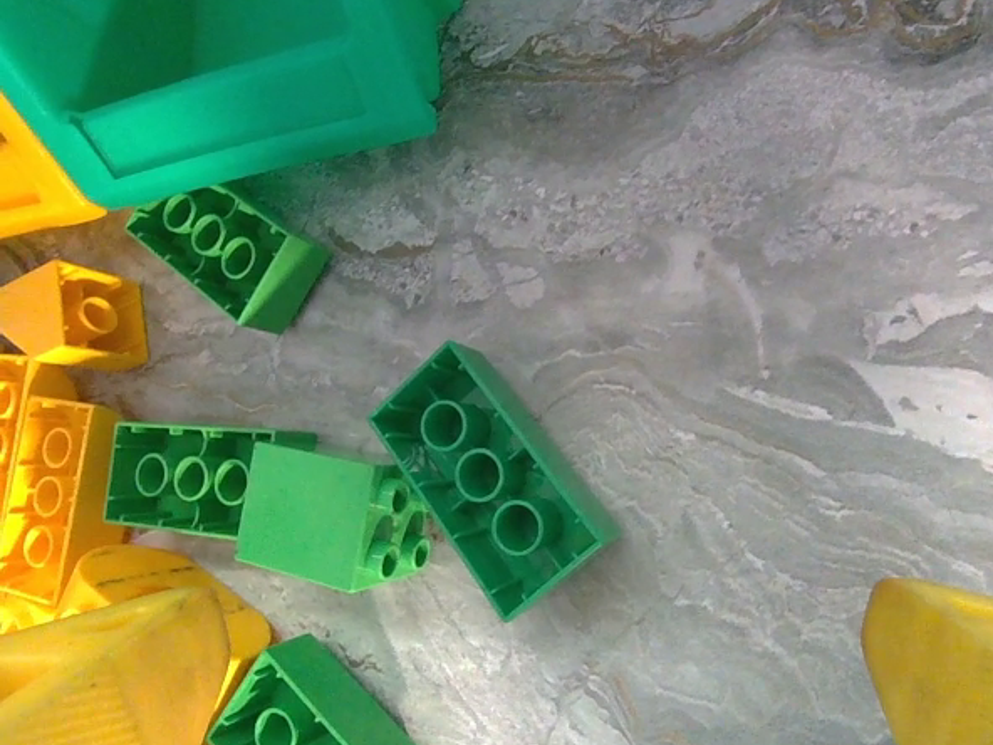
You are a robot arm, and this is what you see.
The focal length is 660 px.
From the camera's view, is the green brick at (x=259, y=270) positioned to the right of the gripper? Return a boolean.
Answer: false
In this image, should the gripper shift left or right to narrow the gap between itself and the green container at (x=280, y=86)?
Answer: left
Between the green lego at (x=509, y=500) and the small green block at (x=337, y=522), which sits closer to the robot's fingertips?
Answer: the green lego
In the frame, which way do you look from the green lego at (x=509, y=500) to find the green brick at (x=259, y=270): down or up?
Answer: up
